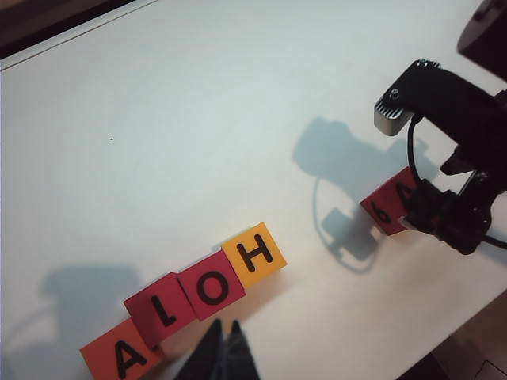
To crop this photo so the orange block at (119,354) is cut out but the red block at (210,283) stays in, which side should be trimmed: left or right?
left
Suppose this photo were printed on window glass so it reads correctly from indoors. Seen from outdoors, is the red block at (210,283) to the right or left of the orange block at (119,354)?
left
